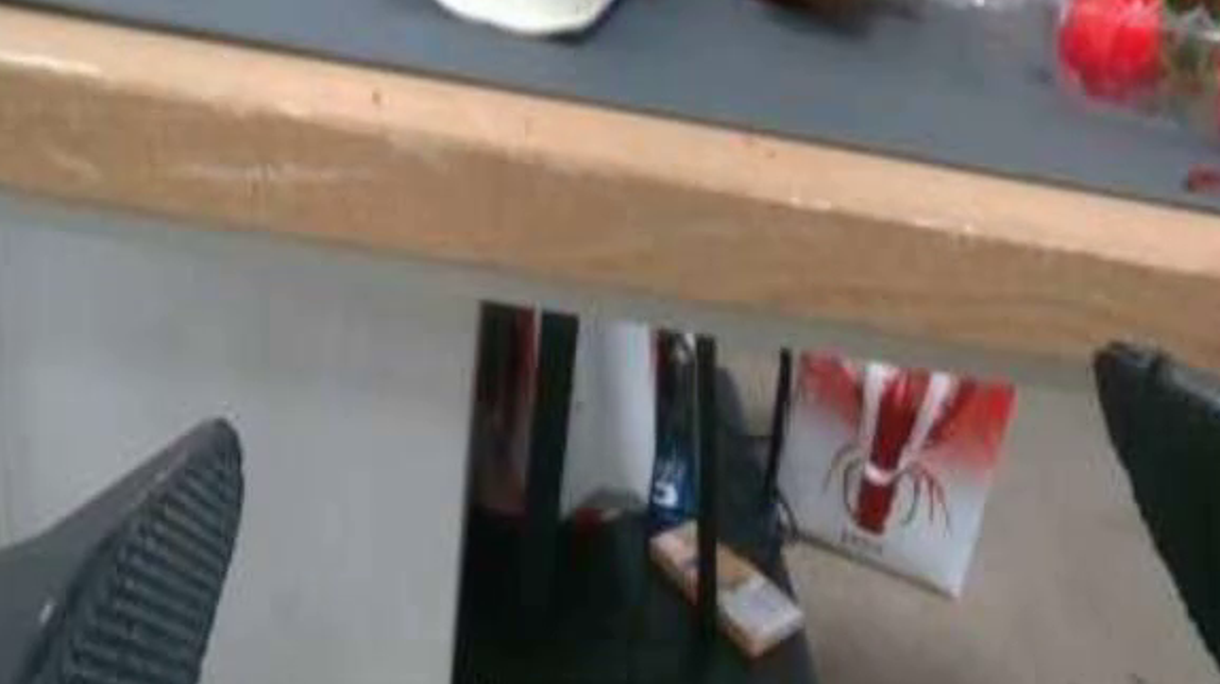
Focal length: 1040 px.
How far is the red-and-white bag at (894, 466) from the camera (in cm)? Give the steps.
Physical span ≈ 27.5 cm
Edge pixels: (787, 437), (988, 492)
Apparent span = sqrt((988 - 787)^2 + (492 - 437)^2) = 208 px
Distance = focal length * physical span / apparent span = 1040 * 27.5 / 208 = 137.5 cm
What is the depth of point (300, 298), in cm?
90.3
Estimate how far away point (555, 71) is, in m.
0.251
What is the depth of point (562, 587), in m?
1.208
